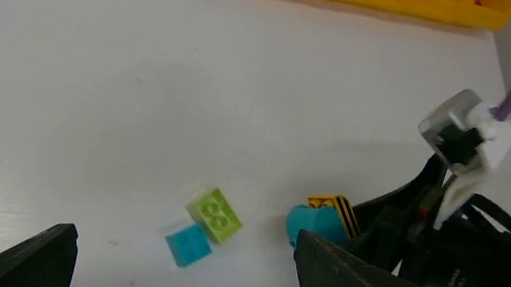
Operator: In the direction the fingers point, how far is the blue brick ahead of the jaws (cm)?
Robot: 11.7 cm
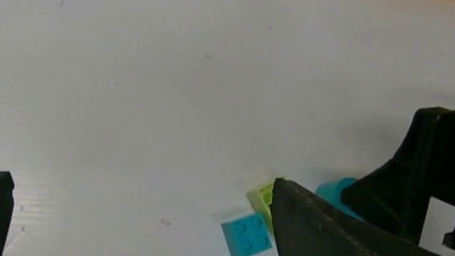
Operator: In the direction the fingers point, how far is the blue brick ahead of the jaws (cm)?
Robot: 10.8 cm
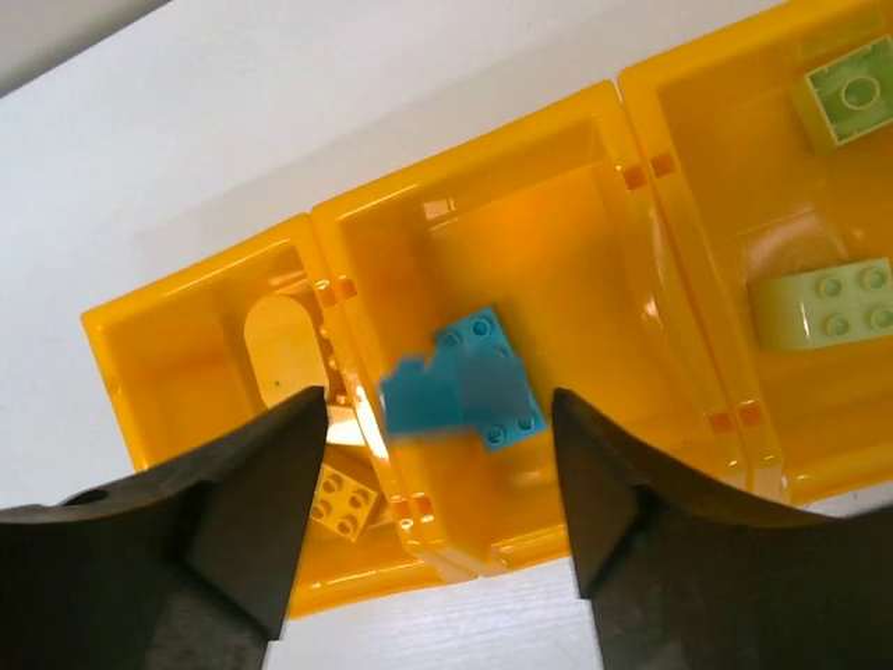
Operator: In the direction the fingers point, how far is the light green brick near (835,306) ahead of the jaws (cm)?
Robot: 7.1 cm
